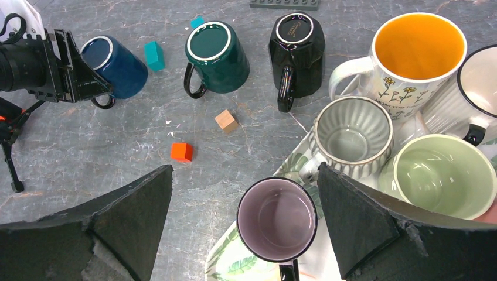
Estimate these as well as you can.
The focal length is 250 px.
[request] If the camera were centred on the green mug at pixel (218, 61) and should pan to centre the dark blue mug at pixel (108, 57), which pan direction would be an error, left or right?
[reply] right
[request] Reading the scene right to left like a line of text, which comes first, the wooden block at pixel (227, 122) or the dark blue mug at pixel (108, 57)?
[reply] the wooden block
